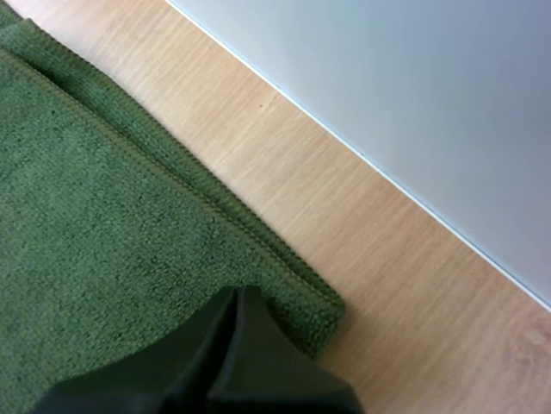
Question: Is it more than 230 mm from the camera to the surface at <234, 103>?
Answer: No

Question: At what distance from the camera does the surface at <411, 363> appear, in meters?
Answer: About 0.109 m

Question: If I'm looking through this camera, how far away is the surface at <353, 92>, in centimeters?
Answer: About 13.6 cm

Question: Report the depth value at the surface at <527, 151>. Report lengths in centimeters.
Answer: About 11.8 cm

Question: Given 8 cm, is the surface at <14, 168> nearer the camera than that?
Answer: No

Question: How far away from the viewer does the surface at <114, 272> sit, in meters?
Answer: About 0.129 m

